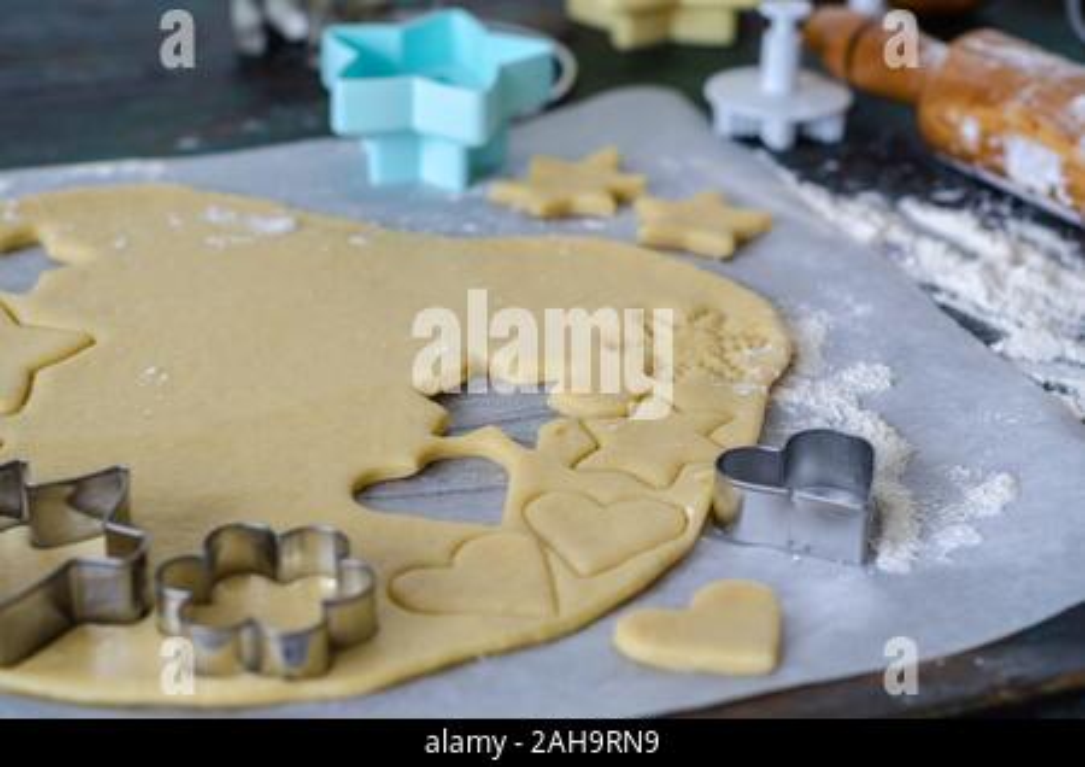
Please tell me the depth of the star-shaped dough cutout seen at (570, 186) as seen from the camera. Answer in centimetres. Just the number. 79.5
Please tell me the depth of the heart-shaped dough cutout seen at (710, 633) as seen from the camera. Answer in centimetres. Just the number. 56.9
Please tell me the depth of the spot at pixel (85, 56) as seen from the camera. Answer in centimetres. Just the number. 94.0
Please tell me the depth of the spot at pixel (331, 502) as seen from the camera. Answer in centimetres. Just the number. 61.4
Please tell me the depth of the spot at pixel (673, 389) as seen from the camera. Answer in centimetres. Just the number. 66.6
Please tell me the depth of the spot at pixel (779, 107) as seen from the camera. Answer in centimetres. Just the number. 84.9
